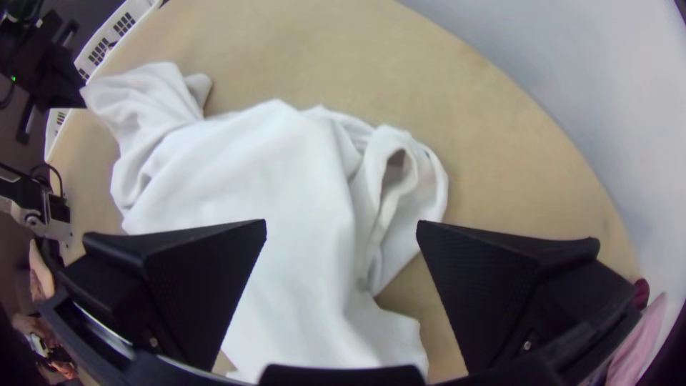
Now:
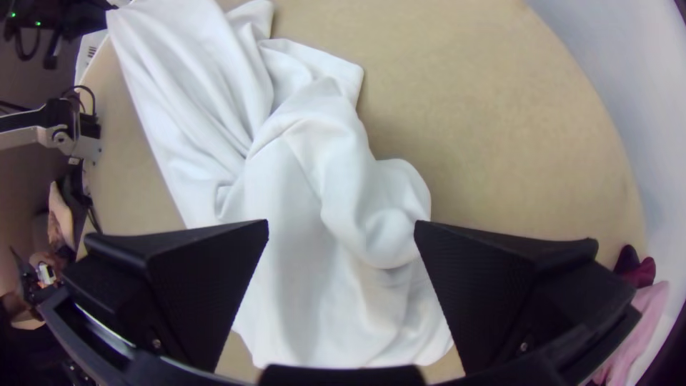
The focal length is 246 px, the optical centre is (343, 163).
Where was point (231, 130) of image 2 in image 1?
hidden
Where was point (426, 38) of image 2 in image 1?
[375, 128]
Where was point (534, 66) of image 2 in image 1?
[498, 133]
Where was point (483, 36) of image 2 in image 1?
[439, 112]
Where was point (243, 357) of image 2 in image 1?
out of view
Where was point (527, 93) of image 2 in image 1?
[491, 169]
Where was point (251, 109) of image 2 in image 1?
hidden
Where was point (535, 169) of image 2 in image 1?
hidden
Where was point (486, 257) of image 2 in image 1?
on the gripper
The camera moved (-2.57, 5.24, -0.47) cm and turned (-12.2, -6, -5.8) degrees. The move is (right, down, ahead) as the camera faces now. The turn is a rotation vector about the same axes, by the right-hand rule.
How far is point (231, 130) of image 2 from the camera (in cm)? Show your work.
Same point in image 1: hidden, so can't triangulate
Estimated depth ≈ 18.1 cm
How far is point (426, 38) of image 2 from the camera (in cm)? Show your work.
Same point in image 1: (375, 128)
Lens distortion: too large to triangulate
Estimated depth ≈ 22.0 cm
